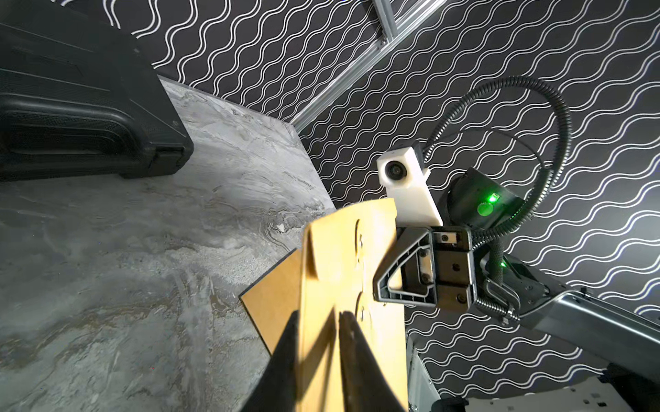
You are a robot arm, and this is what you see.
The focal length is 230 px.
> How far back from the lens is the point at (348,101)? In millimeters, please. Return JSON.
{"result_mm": 779}
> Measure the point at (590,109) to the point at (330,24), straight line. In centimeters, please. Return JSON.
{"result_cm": 61.0}
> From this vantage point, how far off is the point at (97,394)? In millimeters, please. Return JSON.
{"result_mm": 187}
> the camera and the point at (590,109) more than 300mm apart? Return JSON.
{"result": true}
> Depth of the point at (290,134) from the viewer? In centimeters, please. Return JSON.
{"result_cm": 75.0}
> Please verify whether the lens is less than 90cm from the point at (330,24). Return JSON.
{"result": true}
